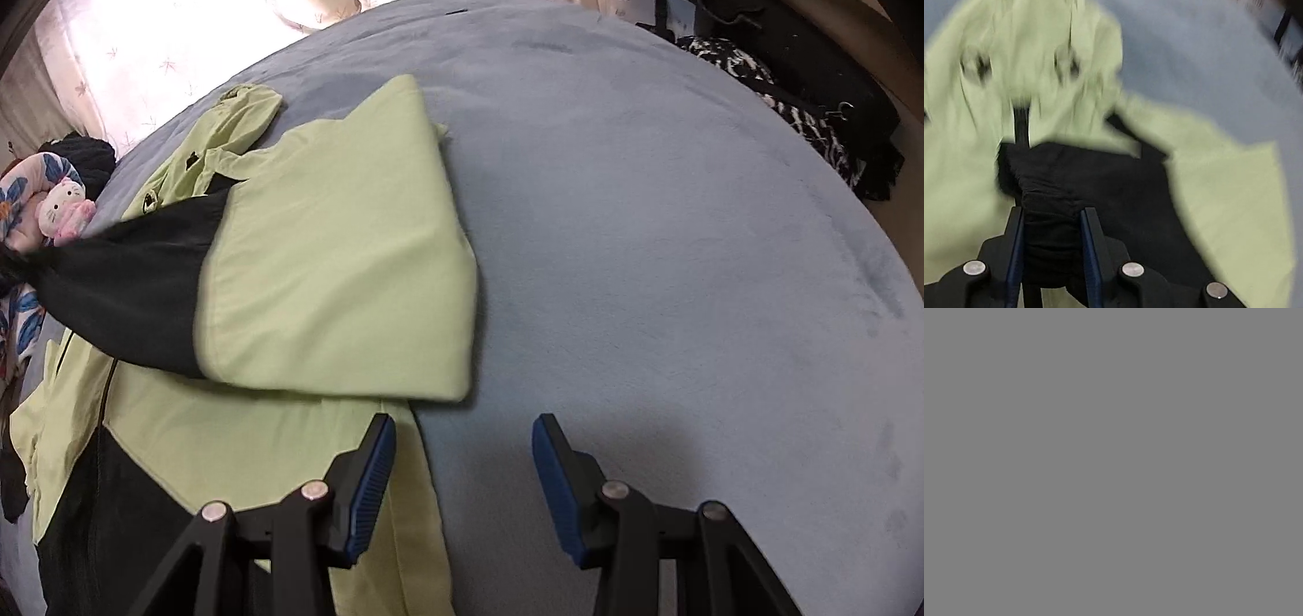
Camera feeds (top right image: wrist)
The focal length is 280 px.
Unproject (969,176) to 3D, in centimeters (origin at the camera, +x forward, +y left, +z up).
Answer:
(20.4, 11.5, -1.9)

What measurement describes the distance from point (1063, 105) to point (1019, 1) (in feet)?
0.531

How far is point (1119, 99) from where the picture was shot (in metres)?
0.295

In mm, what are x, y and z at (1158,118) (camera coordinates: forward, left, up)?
(317, -53, 40)

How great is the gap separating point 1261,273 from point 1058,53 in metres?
0.326

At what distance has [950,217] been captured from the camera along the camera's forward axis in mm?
183

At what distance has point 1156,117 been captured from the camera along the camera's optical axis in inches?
12.49

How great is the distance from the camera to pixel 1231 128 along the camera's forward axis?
0.378m

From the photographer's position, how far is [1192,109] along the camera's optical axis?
36.4 centimetres

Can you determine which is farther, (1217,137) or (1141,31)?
(1141,31)

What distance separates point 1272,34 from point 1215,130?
2.938ft

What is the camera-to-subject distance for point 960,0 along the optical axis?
30.8 cm

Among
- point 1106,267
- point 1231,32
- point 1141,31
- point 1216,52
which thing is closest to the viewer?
point 1106,267

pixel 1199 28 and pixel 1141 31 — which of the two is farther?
pixel 1199 28

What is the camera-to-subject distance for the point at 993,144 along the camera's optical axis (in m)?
0.224

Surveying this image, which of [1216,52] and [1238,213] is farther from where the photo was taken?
[1216,52]

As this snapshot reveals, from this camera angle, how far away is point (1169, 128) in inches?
12.38

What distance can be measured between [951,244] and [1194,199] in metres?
0.227

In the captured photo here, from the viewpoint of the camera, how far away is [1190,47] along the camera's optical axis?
1.455 ft

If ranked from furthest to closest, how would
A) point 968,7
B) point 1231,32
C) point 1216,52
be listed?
point 1231,32 > point 1216,52 > point 968,7

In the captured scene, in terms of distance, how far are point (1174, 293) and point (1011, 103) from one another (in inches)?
9.03

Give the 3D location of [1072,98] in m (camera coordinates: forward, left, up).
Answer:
(0.267, 0.039, 0.054)
